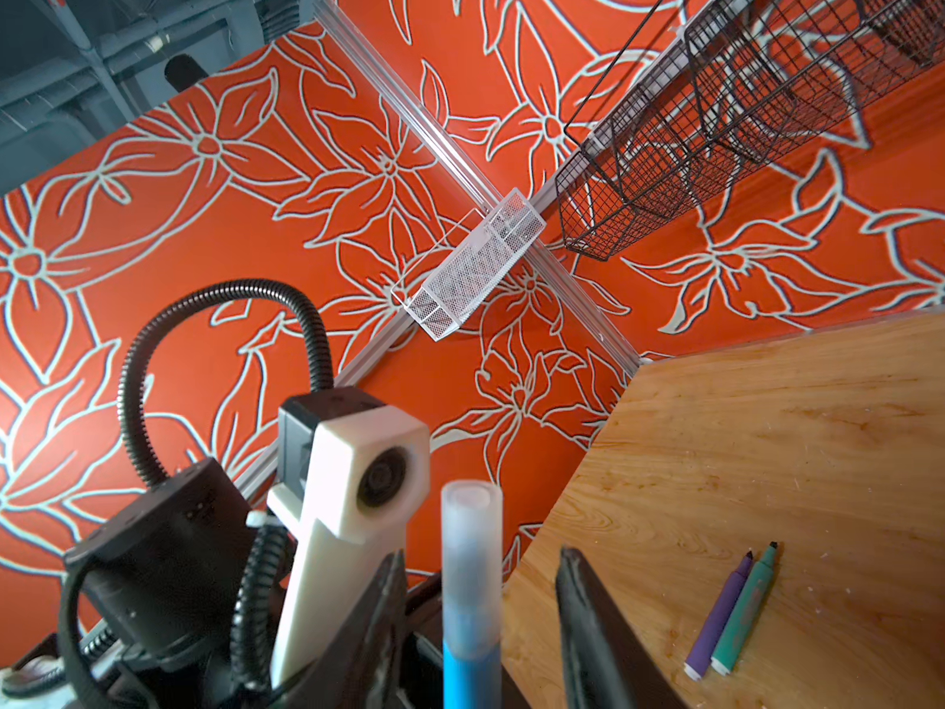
Alignment check: must the purple pen at column 698, row 660 move left or right in the picture to be in line with the fixed gripper?
Answer: Left.
Horizontally in the frame, is the green pen at column 741, row 618 to the right or left of the hand?
Answer: Right.
Does a forward translation of 7 cm leave the gripper's fingertips short of the point level with the green pen at column 741, row 618?
Answer: Yes.
